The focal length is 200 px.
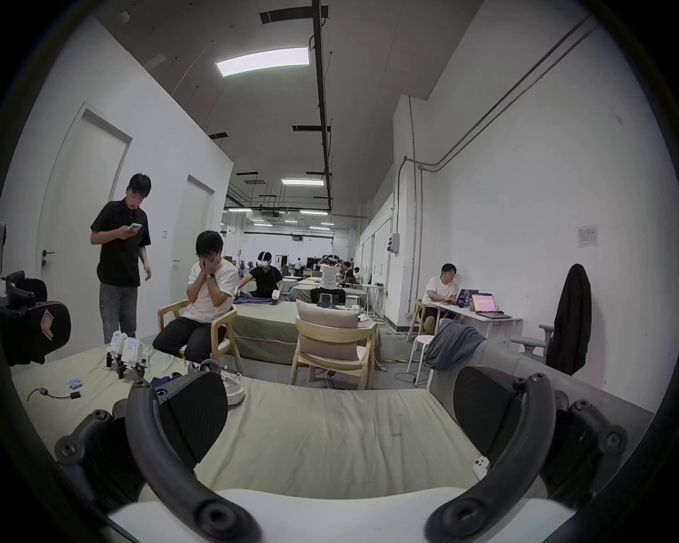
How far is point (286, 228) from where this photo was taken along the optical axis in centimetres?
766.3

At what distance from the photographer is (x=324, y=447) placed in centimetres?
49.4

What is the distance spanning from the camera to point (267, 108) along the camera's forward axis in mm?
4049

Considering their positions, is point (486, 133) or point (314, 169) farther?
point (314, 169)

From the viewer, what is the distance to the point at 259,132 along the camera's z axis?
5.146 meters

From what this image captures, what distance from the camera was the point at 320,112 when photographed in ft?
9.066

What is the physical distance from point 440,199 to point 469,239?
1.249m

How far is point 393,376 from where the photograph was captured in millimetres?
1861

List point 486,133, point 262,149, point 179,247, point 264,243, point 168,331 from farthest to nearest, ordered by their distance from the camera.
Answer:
point 264,243
point 262,149
point 179,247
point 486,133
point 168,331

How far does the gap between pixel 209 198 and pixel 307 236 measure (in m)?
4.806

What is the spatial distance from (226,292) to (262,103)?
17.837ft

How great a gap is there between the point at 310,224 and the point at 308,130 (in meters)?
3.558

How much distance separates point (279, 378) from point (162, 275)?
6.772 ft

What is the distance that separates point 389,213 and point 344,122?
10.134 feet

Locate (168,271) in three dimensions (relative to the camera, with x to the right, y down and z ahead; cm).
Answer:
(-236.4, -0.6, 212.9)

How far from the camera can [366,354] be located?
130.8 centimetres

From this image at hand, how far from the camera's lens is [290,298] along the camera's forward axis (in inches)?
204.48

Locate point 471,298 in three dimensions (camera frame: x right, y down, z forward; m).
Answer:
(1.275, 0.256, 1.672)

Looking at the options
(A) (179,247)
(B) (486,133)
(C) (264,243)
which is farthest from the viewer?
(C) (264,243)

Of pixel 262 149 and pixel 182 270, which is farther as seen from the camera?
pixel 262 149

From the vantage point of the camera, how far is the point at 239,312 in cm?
194.1

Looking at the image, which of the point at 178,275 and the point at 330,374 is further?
the point at 178,275

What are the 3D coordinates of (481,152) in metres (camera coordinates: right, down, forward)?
(1.967, -1.661, 2.013)
